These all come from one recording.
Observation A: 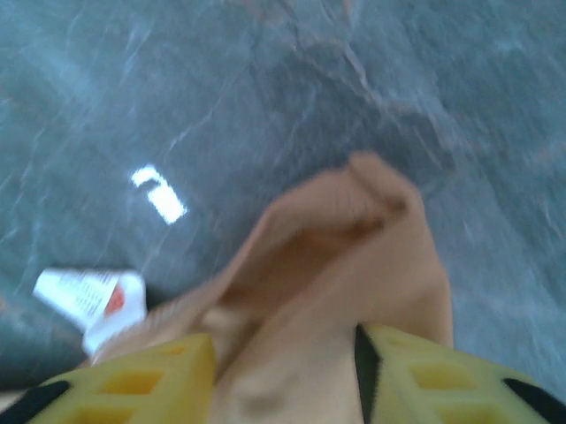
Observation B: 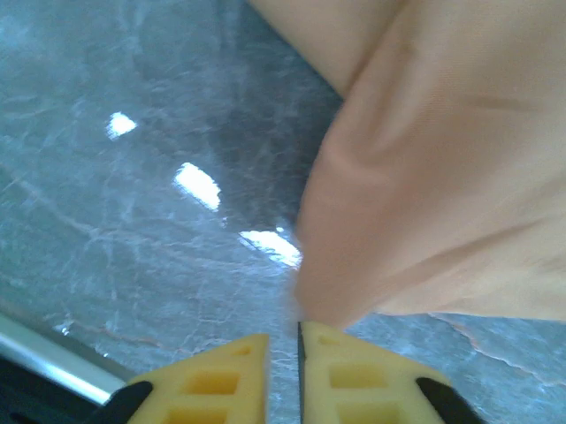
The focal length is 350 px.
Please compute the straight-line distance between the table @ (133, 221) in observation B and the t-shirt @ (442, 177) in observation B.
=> Somewhere around 10.4 centimeters.
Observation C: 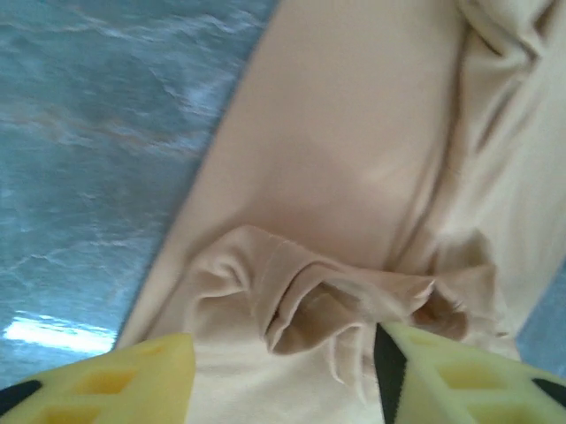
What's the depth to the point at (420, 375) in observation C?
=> I'd say 6.5 centimeters.
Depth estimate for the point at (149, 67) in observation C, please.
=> The camera is 10.6 centimeters from the point at (149, 67) in observation C.
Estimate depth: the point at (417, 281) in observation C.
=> Approximately 16.5 centimeters.
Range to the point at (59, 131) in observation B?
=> Around 11.0 centimeters.
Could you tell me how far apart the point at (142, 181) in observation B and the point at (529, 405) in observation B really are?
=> It's about 19.7 centimeters.
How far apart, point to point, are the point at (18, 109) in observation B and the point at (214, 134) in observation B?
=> Close to 6.1 centimeters.
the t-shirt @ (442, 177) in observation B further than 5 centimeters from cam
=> yep
